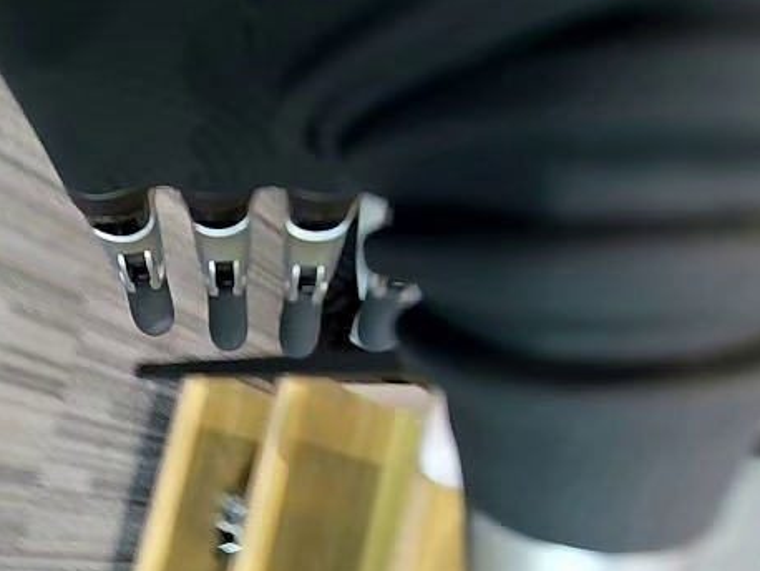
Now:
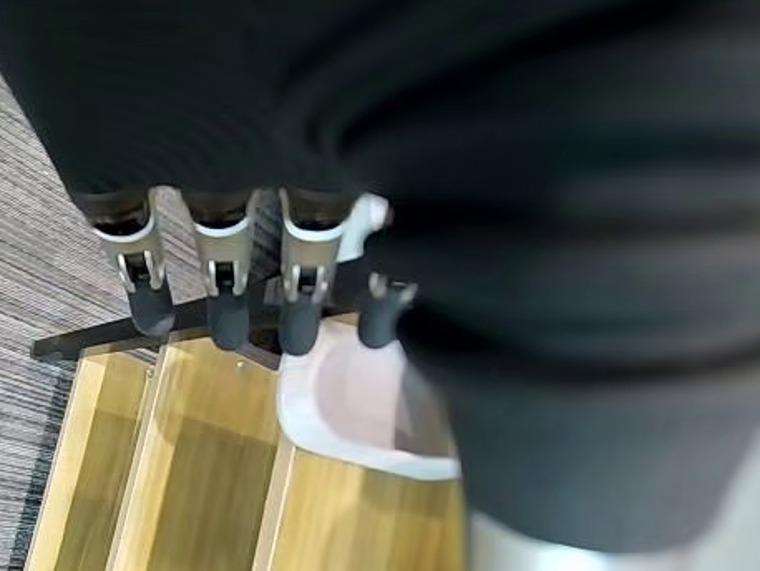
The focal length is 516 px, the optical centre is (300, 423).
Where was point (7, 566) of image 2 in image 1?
[113, 559]
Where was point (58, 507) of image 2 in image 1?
[166, 509]
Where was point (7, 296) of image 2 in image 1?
[117, 324]
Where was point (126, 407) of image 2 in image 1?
[224, 423]
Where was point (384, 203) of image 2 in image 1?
on the gripper
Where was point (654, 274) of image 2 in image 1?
on the gripper
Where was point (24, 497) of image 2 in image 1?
[127, 498]
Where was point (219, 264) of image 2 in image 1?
on the gripper
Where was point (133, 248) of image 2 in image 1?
on the gripper
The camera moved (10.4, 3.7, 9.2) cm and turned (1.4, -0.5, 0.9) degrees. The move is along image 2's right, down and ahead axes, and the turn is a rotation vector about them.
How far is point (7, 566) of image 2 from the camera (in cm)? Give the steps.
In image 1: (113, 559)
Lens distortion: small
With the camera's turn undone = (113, 559) rotated by (-1.4, 0.5, -0.9) degrees = (119, 575)
Shift in x = 119 - 7 = 112 px
Pixels from centre = 119 - 300 = -181 px
Depth = (focal length × move right - pixels from centre × move ahead) / shift = (516 × 10.4 - (-181) × 9.2) / 112 = (5366.4 - (-1665.2)) / 112 = 7031.6 / 112 = 62.8 cm
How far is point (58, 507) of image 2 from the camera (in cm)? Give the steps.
In image 1: (166, 509)
Lens distortion: small
With the camera's turn undone = (166, 509) rotated by (-1.4, 0.5, -0.9) degrees = (172, 524)
Shift in x = 172 - 58 = 114 px
Pixels from centre = 172 - 300 = -128 px
Depth = (focal length × move right - pixels from centre × move ahead) / shift = (516 × 10.4 - (-128) × 9.2) / 114 = (5366.4 - (-1177.6)) / 114 = 6544 / 114 = 57.4 cm
